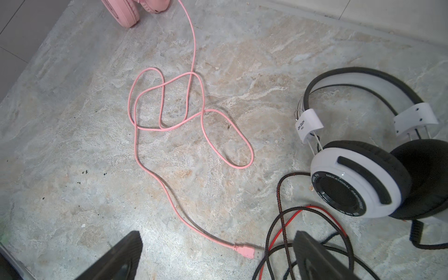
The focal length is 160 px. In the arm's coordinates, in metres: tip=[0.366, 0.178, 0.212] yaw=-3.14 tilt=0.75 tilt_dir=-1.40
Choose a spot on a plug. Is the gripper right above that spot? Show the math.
Plug: at (247, 252)
Spot straight below the gripper: (231, 211)
Offset right in the image: about 0.025 m
Offset up in the image: about -0.059 m
Image right, in the arm's axes = (cos(yaw), sin(yaw)) = (cos(-3.14), sin(-3.14)) = (-1.000, -0.002)
Image up, in the arm's axes = (-sin(yaw), cos(yaw)) = (0.002, -1.000)
Move = offset right * image right + offset up * image up = 0.025 * (-1.000, -0.002) + (-0.059) * (0.002, -1.000) = (-0.025, 0.059) m
New position = tip + move = (0.366, 0.178) + (-0.025, 0.059) = (0.341, 0.237) m
Distance to move = sqrt((-0.025)^2 + 0.059^2) = 0.064 m
Lined up (within 0.02 m)? 0.064 >= 0.02, so no
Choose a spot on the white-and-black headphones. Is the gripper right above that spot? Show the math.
White-and-black headphones: at (351, 184)
Spot straight below the gripper: (231, 211)
Offset right in the image: about 0.143 m
Offset up in the image: about 0.036 m
Image right, in the arm's axes = (cos(yaw), sin(yaw)) = (cos(-3.14), sin(-3.14)) = (-1.000, -0.002)
Image up, in the arm's axes = (-sin(yaw), cos(yaw)) = (0.002, -1.000)
Move = offset right * image right + offset up * image up = 0.143 * (-1.000, -0.002) + 0.036 * (0.002, -1.000) = (-0.143, -0.036) m
New position = tip + move = (0.366, 0.178) + (-0.143, -0.036) = (0.223, 0.142) m
Distance to move = sqrt((-0.143)^2 + (-0.036)^2) = 0.147 m
Lined up (within 0.02 m)? 0.147 >= 0.02, so no
